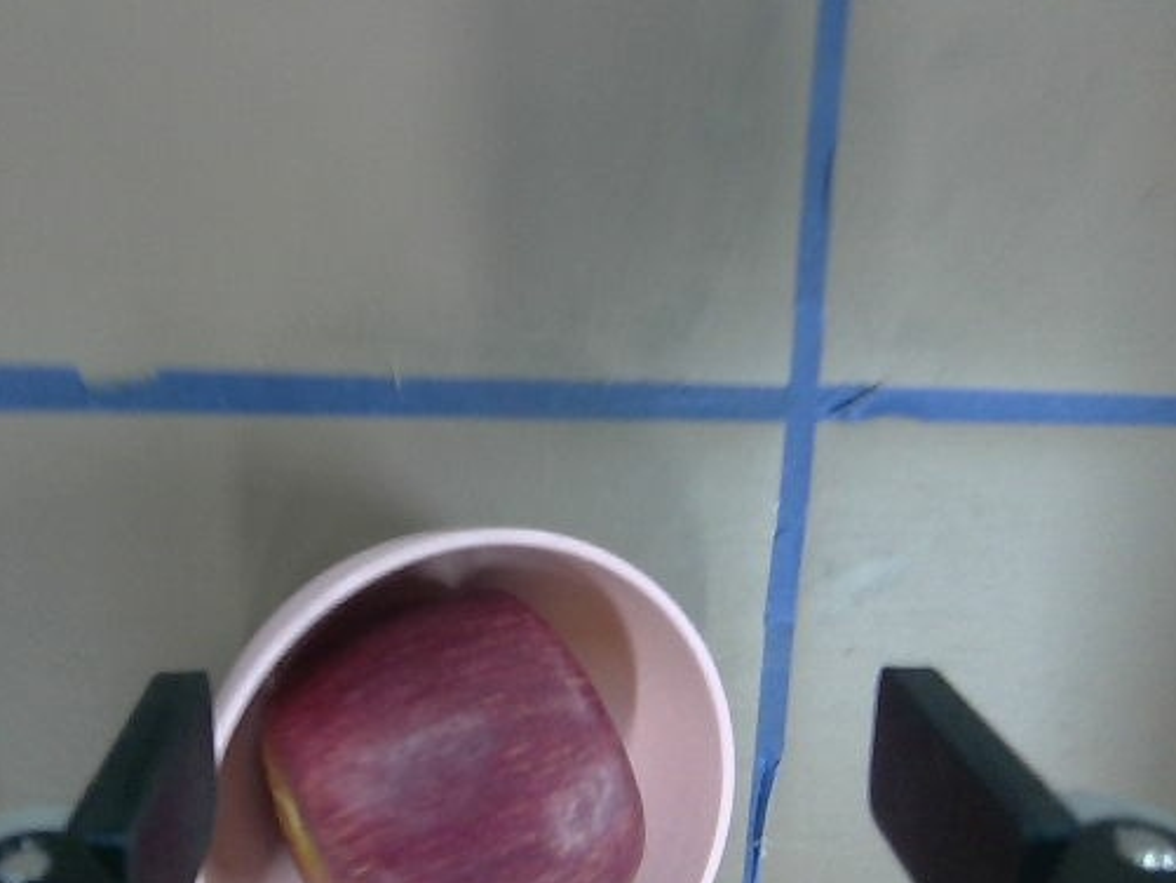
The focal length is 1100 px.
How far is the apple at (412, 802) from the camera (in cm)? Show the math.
Real size ~ 7.2 cm
Edge pixels: (289, 845), (615, 732)
Apparent size = sqrt((615 - 289)**2 + (845 - 732)**2) = 345 px
Distance = focal length * real size / apparent size = 1100 * 7.2 / 345 = 23.0 cm
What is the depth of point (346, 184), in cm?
25.2
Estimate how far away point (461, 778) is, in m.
0.22
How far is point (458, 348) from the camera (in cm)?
26.6
